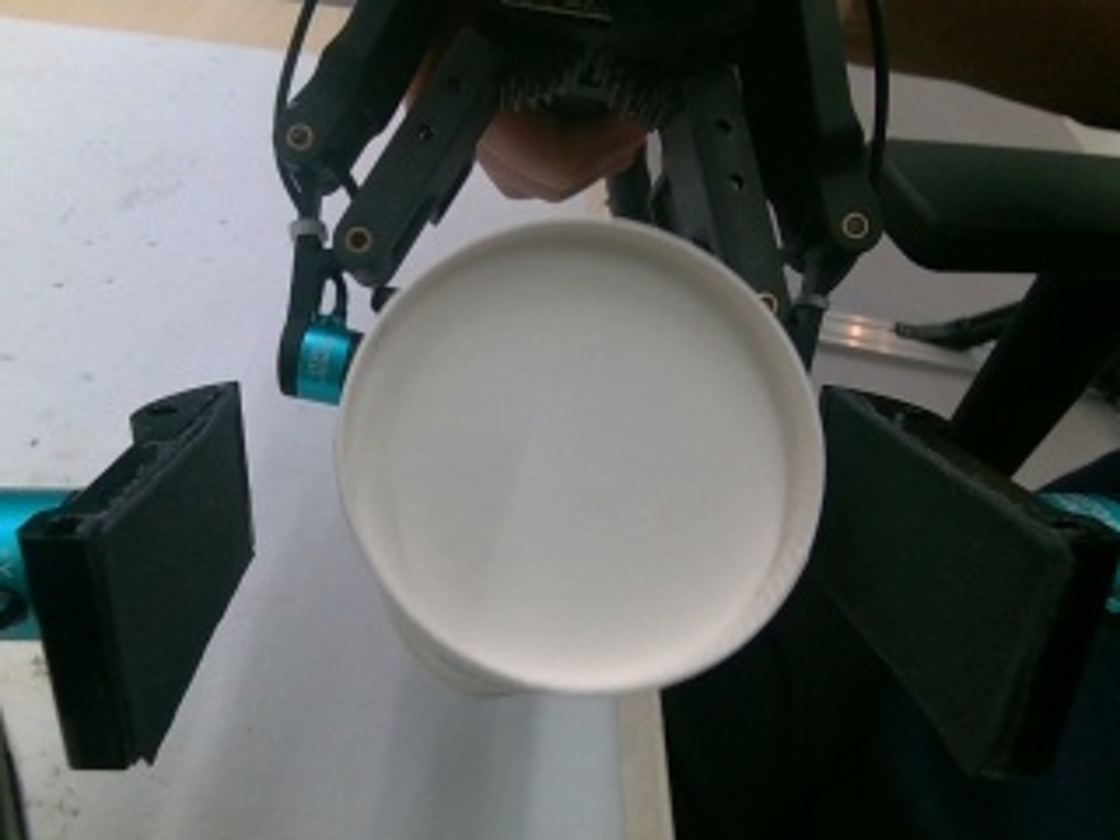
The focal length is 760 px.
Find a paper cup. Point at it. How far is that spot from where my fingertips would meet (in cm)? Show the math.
Where the fingertips would meet: at (523, 469), depth ≈ 11.4 cm
Paper cup: at (579, 446), depth ≈ 8.1 cm
Ahead = object depth - fingertip depth = 8.1 - 11.4 = -3.3 cm
Right of the fingertips ≈ 0.3 cm
Down from the fingertips ≈ -0.5 cm
Straight-line distance = √(ahead² + right² + down²) = √((-3.3)² + 0.3² + (-0.5)²) = 3.4 cm
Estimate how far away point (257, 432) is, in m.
0.272
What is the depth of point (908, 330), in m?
1.212
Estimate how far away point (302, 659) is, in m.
0.221
